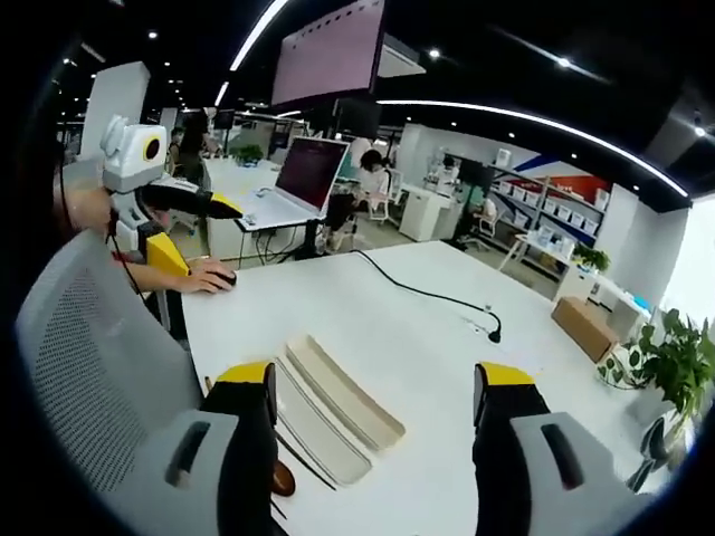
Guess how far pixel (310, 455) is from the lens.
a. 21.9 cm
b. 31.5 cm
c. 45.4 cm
a. 21.9 cm

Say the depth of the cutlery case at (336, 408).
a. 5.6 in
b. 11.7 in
b. 11.7 in

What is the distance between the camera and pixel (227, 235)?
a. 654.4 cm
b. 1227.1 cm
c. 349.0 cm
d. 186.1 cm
d. 186.1 cm

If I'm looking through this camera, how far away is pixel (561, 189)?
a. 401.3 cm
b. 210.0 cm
a. 401.3 cm

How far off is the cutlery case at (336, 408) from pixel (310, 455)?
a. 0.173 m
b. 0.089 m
b. 0.089 m

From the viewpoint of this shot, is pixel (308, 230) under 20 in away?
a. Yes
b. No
b. No

